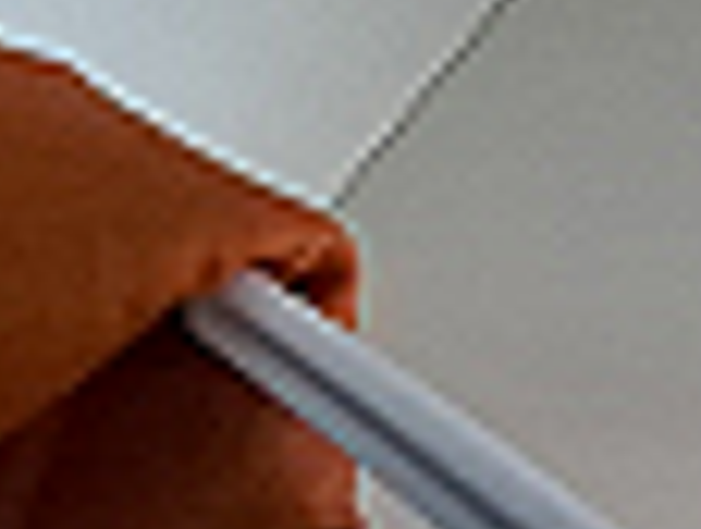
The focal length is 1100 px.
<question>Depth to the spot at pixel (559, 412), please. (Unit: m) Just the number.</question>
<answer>0.393</answer>
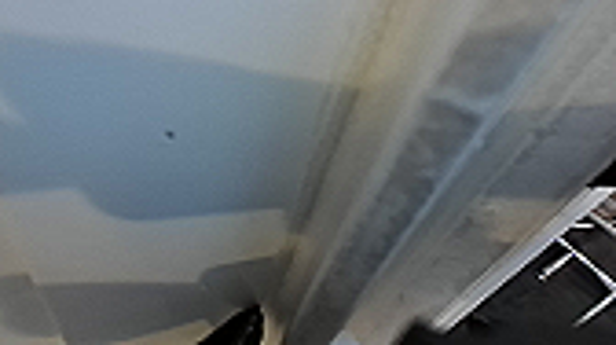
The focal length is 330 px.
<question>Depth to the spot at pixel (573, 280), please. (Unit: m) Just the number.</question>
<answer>1.579</answer>
